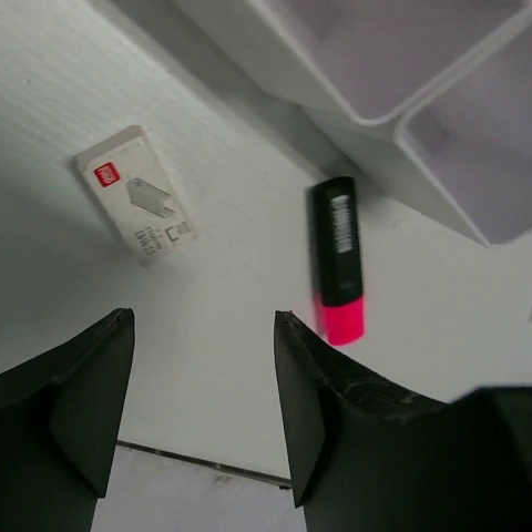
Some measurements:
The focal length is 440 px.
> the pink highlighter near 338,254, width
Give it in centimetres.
About 2.5 cm across.
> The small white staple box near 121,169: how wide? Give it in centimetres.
Probably around 2.8 cm.
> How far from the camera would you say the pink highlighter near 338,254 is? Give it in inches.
9.4 in or so.
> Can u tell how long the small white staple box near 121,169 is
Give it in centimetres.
Approximately 5.5 cm.
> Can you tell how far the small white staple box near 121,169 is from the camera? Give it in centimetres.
I'd estimate 17.5 cm.
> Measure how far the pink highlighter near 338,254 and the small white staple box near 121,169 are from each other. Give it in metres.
~0.127 m
